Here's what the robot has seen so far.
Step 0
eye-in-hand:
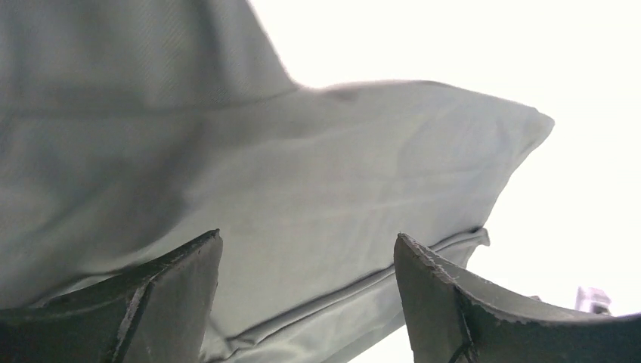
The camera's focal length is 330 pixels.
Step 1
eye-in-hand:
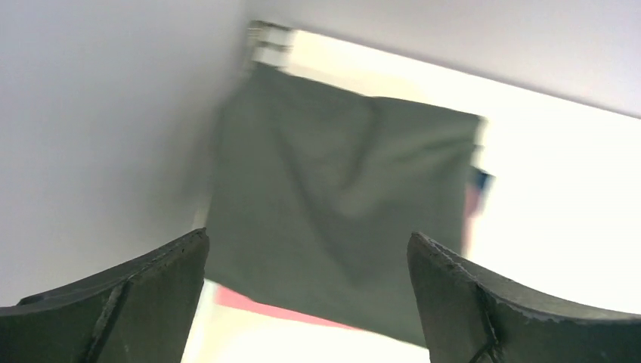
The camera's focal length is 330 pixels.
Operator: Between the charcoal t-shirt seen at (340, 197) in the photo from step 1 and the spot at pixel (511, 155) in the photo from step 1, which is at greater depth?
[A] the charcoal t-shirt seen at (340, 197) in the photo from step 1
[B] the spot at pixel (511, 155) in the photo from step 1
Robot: B
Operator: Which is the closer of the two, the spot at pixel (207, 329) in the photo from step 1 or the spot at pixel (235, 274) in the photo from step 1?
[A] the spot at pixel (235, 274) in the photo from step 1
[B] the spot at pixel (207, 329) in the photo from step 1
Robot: A
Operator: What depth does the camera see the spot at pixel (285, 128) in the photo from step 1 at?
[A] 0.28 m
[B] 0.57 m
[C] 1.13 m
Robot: A
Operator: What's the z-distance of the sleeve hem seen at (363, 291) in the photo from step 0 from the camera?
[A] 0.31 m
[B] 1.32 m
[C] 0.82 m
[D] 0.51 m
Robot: A
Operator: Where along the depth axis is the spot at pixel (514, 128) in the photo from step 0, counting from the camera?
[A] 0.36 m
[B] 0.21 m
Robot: A
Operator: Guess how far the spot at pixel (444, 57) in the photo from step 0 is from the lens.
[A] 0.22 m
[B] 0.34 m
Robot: A
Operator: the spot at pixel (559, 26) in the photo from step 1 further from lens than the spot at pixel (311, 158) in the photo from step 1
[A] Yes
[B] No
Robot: A
